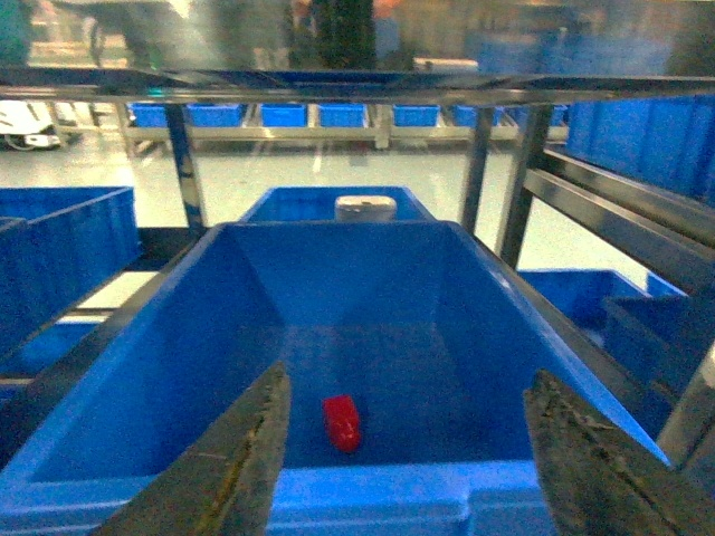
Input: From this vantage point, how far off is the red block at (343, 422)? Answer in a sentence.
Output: The red block at (343, 422) is at a depth of 46.0 cm.
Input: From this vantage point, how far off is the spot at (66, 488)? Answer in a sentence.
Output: The spot at (66, 488) is at a depth of 21.8 cm.
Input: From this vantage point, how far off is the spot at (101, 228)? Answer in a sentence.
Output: The spot at (101, 228) is at a depth of 90.3 cm.
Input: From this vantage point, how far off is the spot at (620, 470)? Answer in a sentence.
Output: The spot at (620, 470) is at a depth of 6.9 cm.
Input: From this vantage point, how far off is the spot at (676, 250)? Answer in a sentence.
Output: The spot at (676, 250) is at a depth of 55.5 cm.
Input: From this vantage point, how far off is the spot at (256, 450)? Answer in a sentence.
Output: The spot at (256, 450) is at a depth of 7.7 cm.
